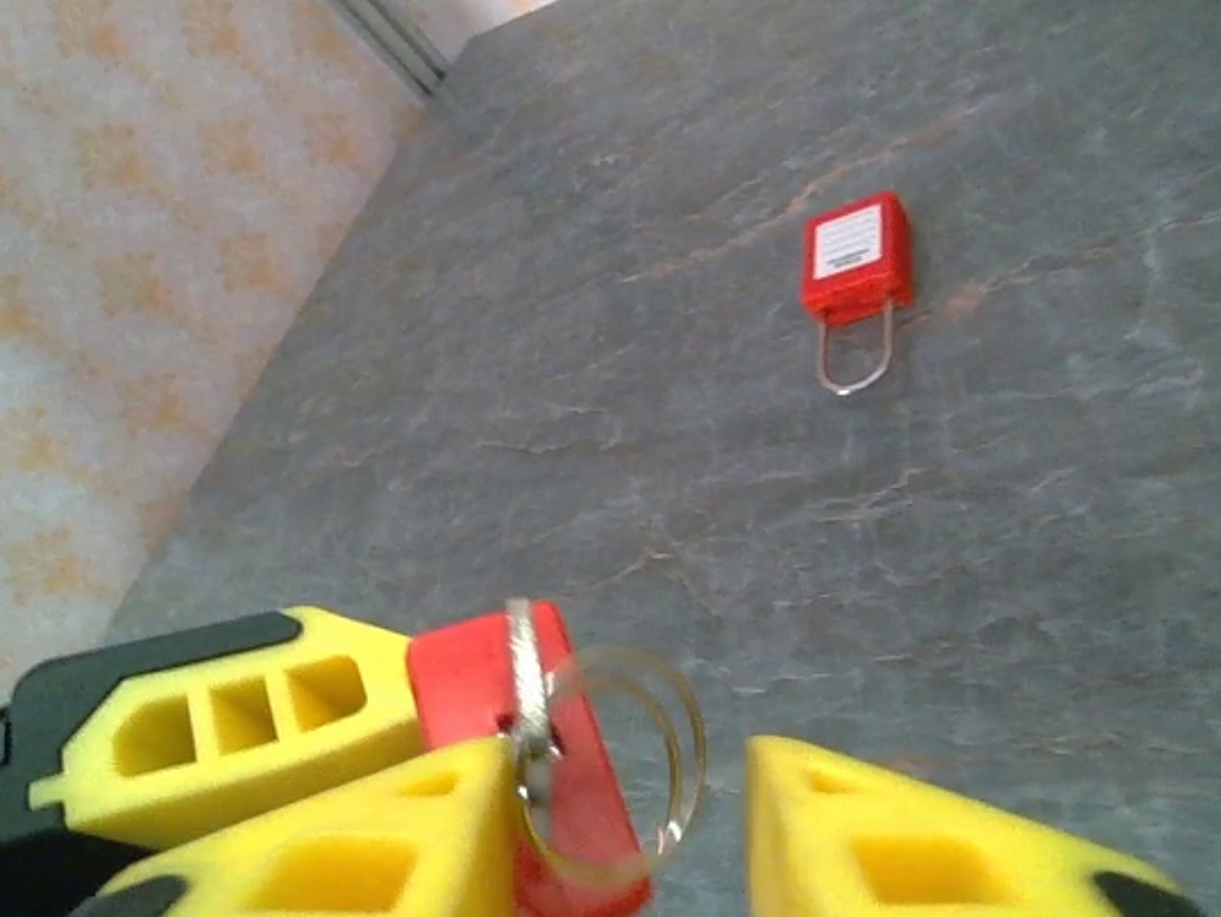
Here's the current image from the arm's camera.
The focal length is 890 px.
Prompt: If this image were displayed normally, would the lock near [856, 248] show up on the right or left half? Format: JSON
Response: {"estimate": "right"}

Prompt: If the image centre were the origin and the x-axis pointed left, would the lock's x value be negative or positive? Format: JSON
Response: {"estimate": "negative"}

